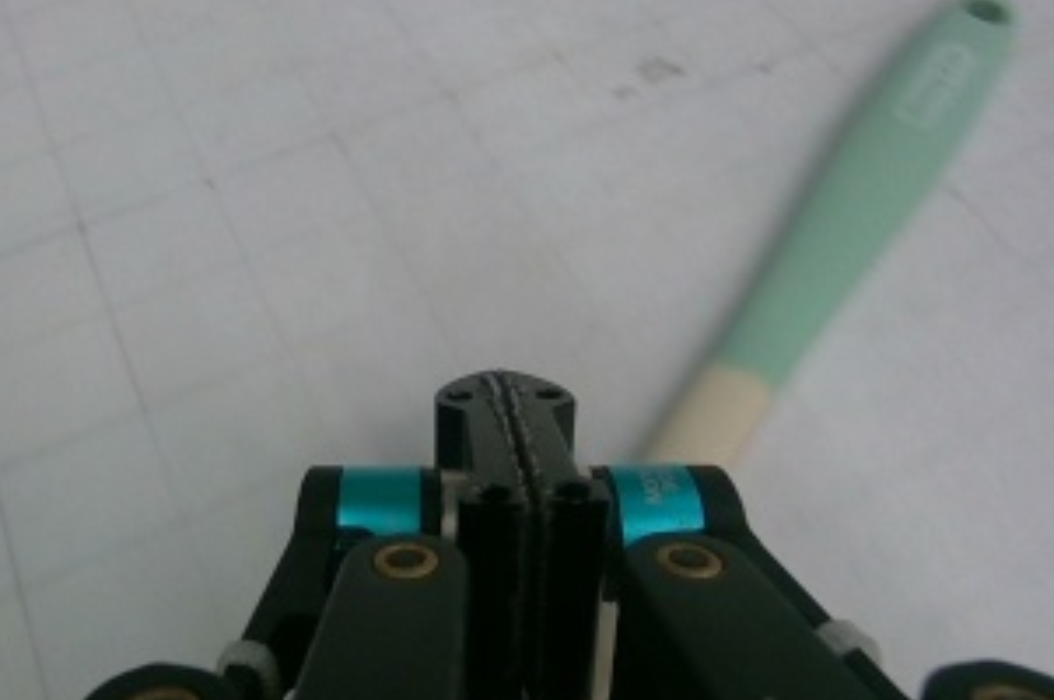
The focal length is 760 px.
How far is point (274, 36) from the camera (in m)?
0.152
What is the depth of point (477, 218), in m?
0.132
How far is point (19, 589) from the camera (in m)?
0.105
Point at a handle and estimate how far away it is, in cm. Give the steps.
Pixel: (873, 204)
Edges: (790, 207), (875, 263)
Size in the image = √((875 − 790)² + (263 − 207)²) = 102 px
Real size ≈ 1.7 cm
Distance = focal length × real size / size in the image = 760 × 1.7 / 102 = 12.7 cm
